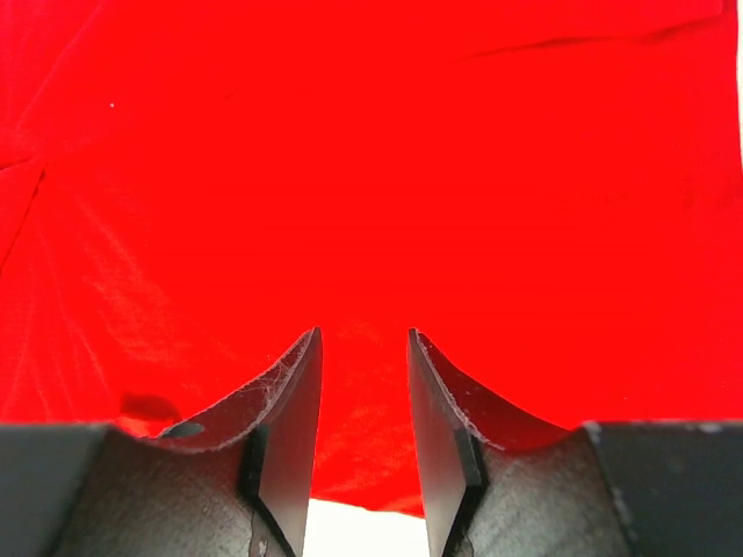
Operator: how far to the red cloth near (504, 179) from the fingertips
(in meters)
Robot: 0.10
